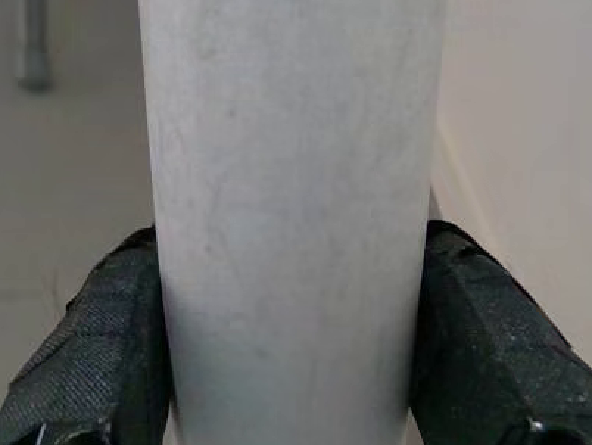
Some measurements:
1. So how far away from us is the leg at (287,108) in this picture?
6.0 cm
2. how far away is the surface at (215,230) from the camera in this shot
6.6 cm
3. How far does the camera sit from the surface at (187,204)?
6.7 cm
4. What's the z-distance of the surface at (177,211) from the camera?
6.9 cm
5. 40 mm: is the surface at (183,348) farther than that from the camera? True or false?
true
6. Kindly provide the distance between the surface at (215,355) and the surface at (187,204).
1.9 cm
